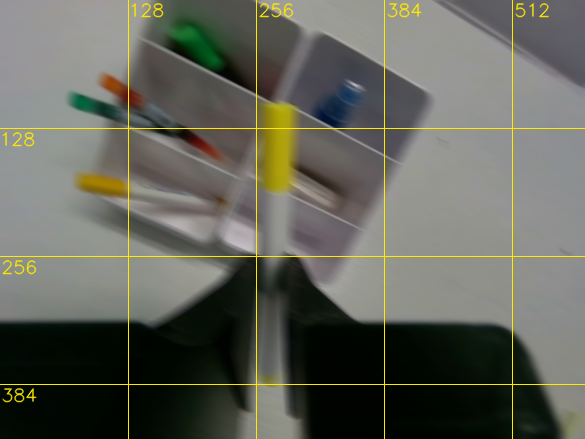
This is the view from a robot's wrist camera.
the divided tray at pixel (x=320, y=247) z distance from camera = 337 mm.
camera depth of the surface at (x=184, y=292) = 317 mm.
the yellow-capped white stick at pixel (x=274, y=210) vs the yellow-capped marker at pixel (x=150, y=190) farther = The yellow-capped marker.
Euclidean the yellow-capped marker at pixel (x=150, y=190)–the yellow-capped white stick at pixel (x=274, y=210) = 153 mm.
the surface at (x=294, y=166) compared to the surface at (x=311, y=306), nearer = The surface at (x=311, y=306).
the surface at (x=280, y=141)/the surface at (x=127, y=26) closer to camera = The surface at (x=280, y=141).
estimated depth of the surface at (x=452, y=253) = 390 mm.
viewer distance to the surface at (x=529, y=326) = 402 mm.
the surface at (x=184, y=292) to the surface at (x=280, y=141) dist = 228 mm.
